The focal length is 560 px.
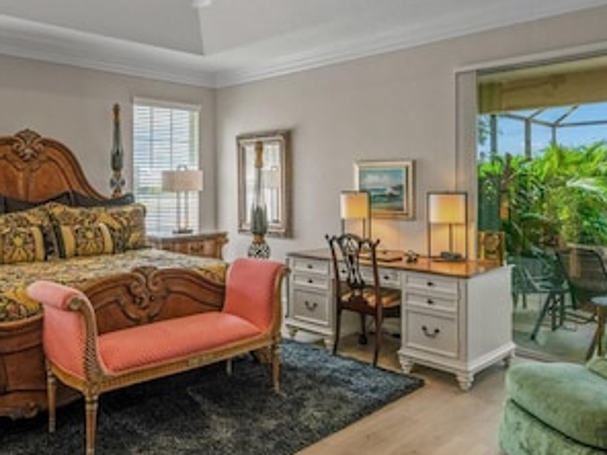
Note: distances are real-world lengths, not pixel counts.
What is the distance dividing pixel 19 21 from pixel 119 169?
1746 millimetres

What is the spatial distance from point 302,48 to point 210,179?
2129 millimetres

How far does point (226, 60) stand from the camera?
5.94 meters

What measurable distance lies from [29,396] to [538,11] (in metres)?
4.41

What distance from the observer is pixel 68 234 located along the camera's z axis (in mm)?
4668

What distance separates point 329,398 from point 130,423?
4.19 ft

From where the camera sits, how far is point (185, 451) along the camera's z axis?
304 cm

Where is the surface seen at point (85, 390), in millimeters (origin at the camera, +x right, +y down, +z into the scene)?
(-1142, 833, 2864)

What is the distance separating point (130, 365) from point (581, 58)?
382 centimetres

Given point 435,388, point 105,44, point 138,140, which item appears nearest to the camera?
point 435,388

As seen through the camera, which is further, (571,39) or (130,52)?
(130,52)

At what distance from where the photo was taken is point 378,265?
4483mm

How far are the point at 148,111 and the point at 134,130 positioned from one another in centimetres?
30

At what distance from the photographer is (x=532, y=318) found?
4.78 m

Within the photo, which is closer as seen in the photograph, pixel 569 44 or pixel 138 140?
pixel 569 44

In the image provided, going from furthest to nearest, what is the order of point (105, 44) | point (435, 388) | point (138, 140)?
1. point (138, 140)
2. point (105, 44)
3. point (435, 388)

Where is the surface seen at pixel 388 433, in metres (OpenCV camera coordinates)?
(0.47, 1.18, 3.41)

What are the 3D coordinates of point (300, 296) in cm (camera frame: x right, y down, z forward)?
(-6, 60, 513)

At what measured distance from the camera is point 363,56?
5.34 metres

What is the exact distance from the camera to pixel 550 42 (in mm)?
4310

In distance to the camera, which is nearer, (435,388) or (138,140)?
(435,388)

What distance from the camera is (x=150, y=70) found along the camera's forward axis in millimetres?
5969

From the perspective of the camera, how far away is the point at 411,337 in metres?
4.38
